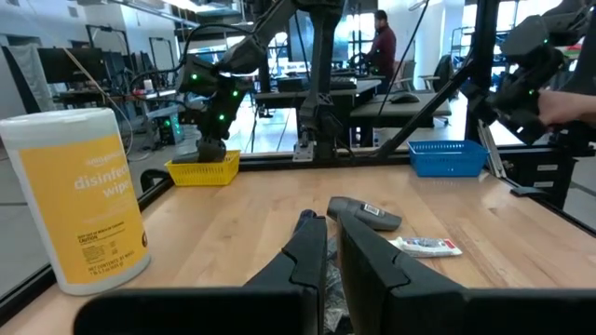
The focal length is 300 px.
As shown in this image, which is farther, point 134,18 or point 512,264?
point 134,18

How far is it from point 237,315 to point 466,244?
451mm

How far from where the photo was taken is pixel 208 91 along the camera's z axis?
585mm

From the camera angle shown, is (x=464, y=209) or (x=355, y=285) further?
(x=464, y=209)

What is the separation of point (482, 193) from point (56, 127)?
0.652 m

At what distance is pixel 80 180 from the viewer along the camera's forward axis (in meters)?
0.324

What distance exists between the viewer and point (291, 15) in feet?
2.078

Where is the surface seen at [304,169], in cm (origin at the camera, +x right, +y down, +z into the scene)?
(1.1, -0.4, 74.8)

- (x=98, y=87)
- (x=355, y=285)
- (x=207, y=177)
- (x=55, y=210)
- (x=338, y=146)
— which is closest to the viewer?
(x=355, y=285)

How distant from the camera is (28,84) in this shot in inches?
139.84

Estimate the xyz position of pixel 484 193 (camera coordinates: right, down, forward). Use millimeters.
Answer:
(347, 41, 564)

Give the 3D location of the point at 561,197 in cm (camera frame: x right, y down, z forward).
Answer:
(64.0, 6.5, 73.3)

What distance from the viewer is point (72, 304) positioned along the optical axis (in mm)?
350

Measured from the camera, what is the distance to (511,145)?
0.748m

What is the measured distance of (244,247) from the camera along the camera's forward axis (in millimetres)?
439

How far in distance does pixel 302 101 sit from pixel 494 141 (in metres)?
0.695

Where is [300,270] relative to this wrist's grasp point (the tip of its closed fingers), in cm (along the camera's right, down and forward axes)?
(-1.0, 0.3, -4.3)

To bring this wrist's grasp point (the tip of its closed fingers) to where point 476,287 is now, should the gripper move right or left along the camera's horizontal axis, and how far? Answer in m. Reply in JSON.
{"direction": "right", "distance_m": 0.182}

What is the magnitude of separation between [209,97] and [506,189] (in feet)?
1.997

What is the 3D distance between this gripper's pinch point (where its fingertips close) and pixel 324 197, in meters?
0.477

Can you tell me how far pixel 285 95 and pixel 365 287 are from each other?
1.190 m

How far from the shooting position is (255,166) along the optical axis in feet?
2.501

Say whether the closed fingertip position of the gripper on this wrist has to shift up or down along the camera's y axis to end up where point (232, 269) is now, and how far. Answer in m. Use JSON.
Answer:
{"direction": "down", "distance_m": 0.109}

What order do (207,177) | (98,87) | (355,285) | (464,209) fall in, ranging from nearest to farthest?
(355,285)
(464,209)
(207,177)
(98,87)

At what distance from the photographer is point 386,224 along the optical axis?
1.473 ft

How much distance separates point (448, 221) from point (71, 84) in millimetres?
4639
